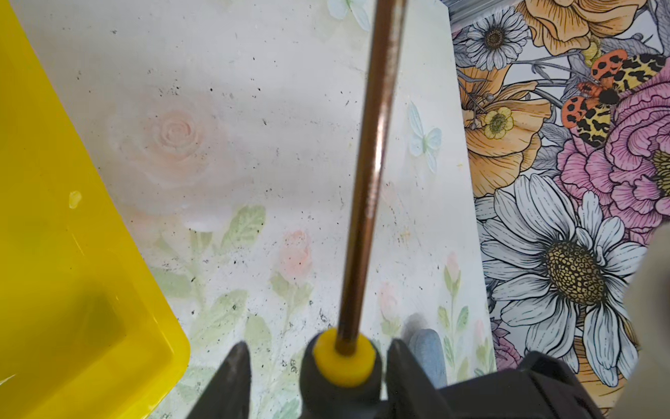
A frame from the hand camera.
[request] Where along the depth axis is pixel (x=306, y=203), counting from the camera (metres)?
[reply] ~0.356 m
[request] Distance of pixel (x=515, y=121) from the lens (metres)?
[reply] ~0.685 m
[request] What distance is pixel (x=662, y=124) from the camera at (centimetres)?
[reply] ~54.4 cm
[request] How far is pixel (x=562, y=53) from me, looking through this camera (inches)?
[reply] ~24.5 in
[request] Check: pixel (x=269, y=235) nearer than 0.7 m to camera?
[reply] yes
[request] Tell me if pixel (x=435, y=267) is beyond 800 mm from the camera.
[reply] no
